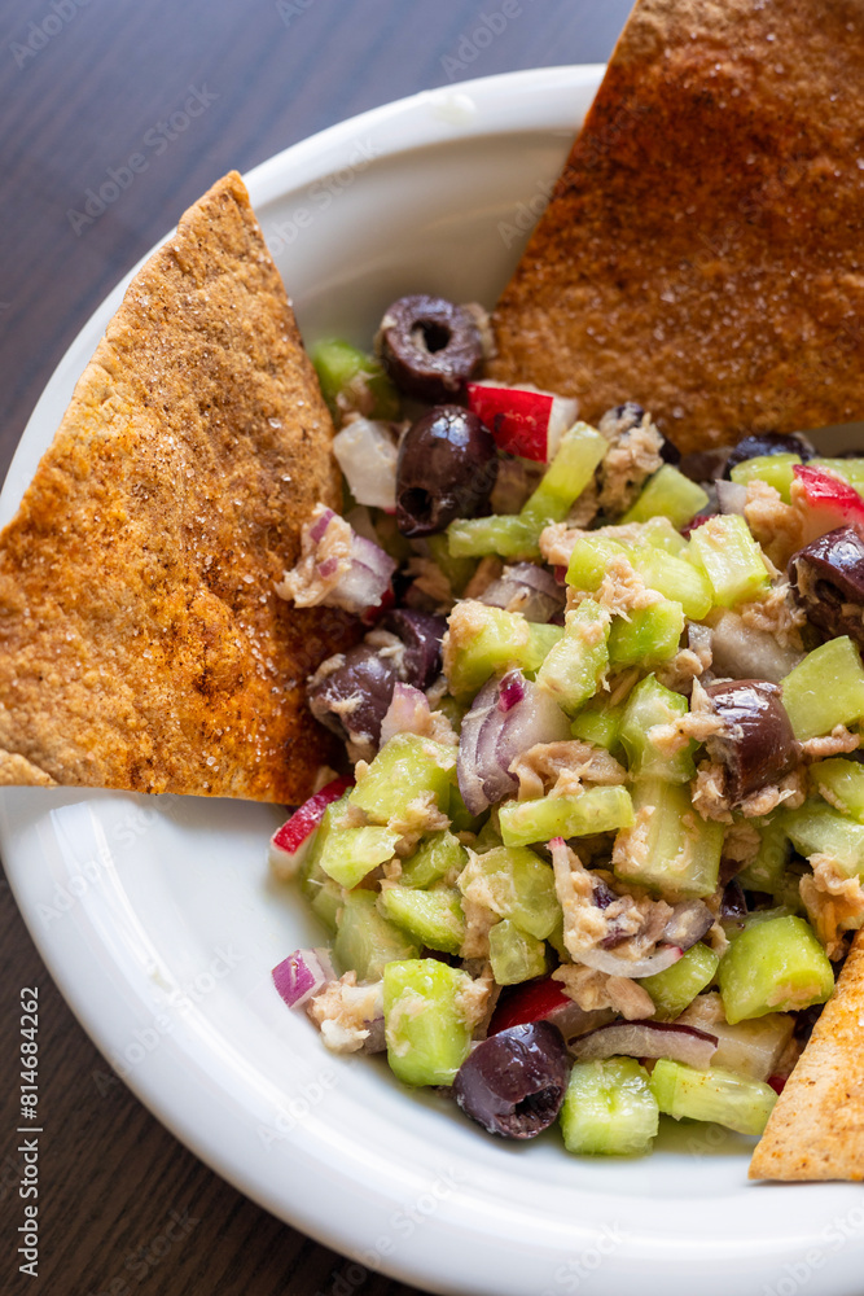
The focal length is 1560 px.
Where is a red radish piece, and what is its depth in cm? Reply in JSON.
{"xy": [522, 417], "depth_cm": 23.0}
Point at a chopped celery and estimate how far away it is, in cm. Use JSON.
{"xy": [565, 815], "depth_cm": 19.6}
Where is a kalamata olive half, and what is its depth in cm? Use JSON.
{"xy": [443, 471], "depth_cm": 22.1}
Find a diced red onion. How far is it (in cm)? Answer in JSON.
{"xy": [648, 1042], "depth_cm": 19.8}
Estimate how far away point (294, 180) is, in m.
0.22
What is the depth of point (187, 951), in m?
0.19
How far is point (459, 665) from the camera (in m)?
0.21
